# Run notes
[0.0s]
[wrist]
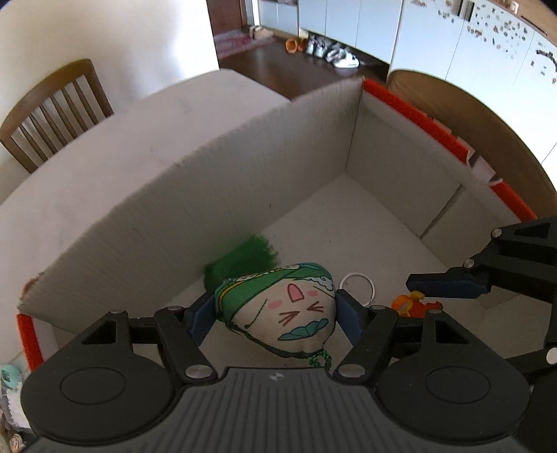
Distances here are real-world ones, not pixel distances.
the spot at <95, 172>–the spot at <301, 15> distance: 232.6 cm
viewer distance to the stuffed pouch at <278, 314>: 11.9 cm
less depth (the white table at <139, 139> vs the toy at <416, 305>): The toy
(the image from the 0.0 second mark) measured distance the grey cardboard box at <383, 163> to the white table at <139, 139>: 29.5 cm
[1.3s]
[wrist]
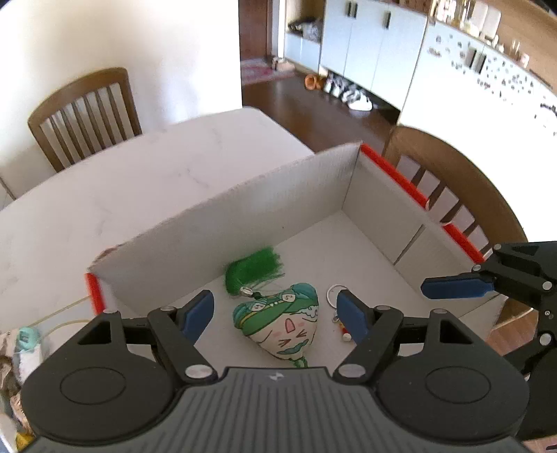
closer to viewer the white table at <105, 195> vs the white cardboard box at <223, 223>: The white cardboard box
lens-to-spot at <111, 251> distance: 16.1 cm
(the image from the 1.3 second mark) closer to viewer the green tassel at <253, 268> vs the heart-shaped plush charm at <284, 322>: The heart-shaped plush charm
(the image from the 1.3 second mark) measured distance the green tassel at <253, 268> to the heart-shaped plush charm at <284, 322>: 7.3 cm
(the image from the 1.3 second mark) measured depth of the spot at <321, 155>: 22.6 cm
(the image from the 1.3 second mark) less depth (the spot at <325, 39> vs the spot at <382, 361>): The spot at <382, 361>
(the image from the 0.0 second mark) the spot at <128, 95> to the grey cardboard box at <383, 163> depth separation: 65.9 cm
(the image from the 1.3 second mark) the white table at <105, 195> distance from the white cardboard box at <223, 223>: 25.4 cm
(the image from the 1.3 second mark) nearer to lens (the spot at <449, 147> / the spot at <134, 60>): The spot at <449, 147>
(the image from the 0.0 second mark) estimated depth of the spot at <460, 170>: 13.2 cm
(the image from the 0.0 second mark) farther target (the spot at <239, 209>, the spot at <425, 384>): The spot at <239, 209>
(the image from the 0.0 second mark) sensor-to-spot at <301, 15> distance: 167.0 cm
